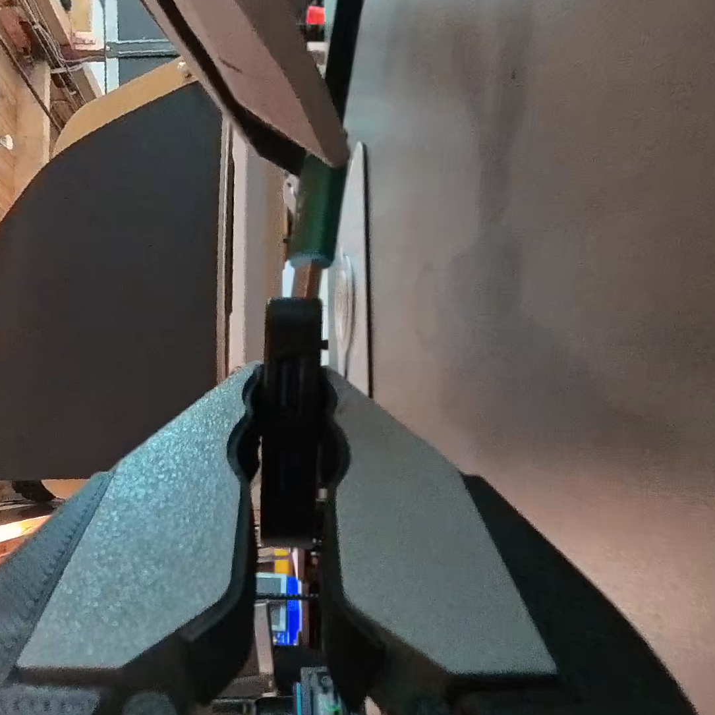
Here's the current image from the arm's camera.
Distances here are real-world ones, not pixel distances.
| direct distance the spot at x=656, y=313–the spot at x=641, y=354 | 8 mm |
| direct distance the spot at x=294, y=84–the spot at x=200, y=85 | 327 mm |
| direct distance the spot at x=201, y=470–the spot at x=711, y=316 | 88 mm |
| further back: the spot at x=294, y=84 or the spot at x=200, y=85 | The spot at x=200, y=85 |
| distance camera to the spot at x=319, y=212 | 131 mm |
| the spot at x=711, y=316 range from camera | 95 mm |
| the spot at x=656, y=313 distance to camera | 107 mm |
